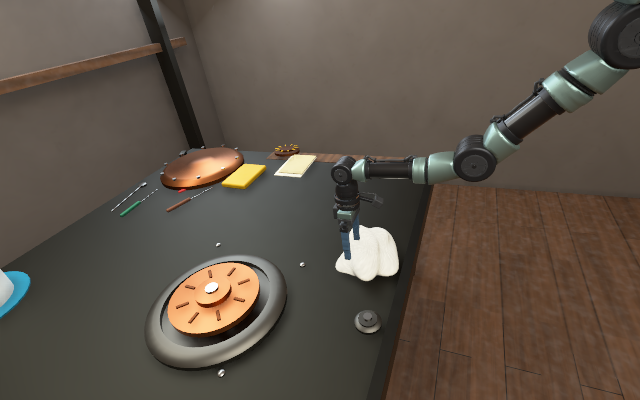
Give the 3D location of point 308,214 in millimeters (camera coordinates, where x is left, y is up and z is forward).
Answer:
(49, -62, 1432)

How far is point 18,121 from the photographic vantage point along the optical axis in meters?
1.903

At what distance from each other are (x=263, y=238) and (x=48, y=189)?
5.402ft

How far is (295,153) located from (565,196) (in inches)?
81.64

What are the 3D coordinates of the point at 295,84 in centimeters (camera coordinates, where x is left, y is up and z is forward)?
(21.2, 99.9, 290.8)

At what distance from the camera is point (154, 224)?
5.009ft

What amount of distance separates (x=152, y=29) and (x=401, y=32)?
184.5cm

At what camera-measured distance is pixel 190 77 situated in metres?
3.034

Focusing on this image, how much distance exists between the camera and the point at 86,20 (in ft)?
7.161

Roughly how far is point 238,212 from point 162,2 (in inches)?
86.75

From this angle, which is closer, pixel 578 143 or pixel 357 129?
pixel 578 143

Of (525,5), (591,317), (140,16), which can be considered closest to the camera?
(591,317)

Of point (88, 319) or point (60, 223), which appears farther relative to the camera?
point (60, 223)

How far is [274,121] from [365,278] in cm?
244.4

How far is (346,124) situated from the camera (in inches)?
115.34

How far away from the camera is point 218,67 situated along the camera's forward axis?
3.105 metres

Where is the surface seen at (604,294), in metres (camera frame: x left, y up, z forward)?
(-1.493, -0.496, 1.764)

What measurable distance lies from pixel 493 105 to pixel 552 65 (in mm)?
401

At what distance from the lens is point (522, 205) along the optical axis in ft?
8.176

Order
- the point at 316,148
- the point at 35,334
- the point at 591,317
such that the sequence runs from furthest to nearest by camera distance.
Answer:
the point at 316,148 > the point at 591,317 > the point at 35,334

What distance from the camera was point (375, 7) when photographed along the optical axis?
236.5 centimetres

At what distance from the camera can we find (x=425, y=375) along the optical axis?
1.529 meters

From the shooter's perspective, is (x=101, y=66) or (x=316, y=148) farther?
(x=316, y=148)
